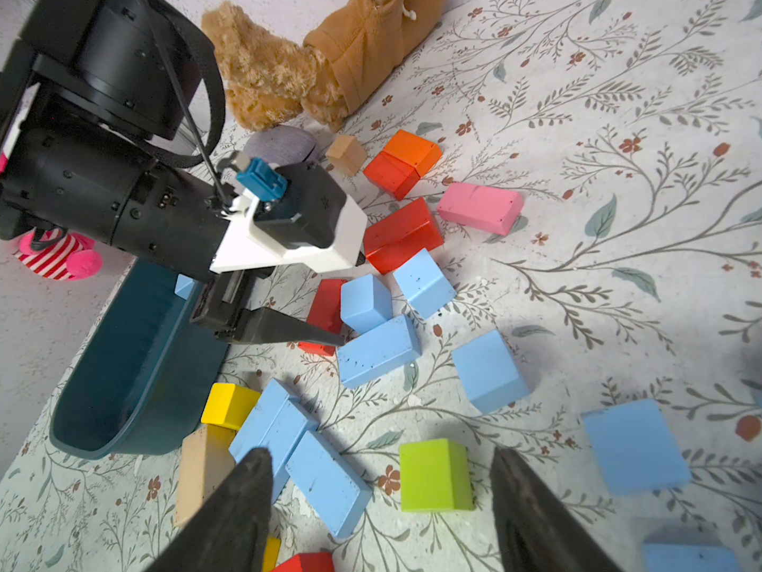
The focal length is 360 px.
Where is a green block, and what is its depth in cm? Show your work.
Position in the image: (434, 474)
Endpoints: (400, 476), (469, 473)
Apparent span = √((469 - 400)² + (476 - 473)²) = 69 px
Actual span ≈ 3.7 cm
Distance = focal length · actual span / apparent span = 360 · 3.7 / 69 = 19.3 cm
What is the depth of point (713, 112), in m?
0.230
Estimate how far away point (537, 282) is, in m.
0.235
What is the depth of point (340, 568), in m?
0.214
